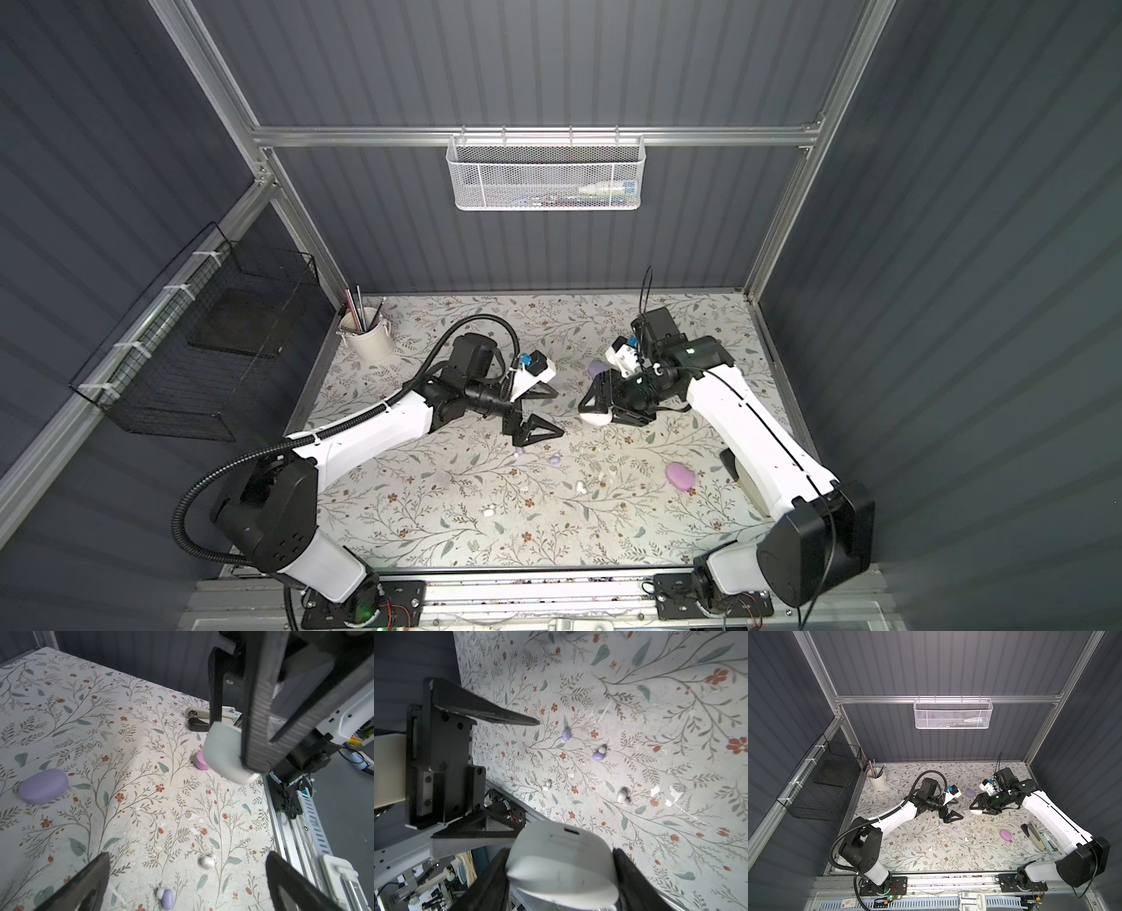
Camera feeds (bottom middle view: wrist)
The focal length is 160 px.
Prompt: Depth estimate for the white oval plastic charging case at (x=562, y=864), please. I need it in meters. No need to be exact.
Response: about 0.07 meters

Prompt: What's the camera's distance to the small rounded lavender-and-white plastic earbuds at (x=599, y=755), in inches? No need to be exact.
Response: about 11 inches

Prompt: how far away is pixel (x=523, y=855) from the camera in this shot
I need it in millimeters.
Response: about 75 millimeters

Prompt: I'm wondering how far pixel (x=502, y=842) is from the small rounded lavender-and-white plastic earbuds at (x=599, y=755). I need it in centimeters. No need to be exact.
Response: about 20 centimeters

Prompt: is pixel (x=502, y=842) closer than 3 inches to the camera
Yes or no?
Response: no

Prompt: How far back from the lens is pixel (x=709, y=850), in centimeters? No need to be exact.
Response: about 22 centimeters

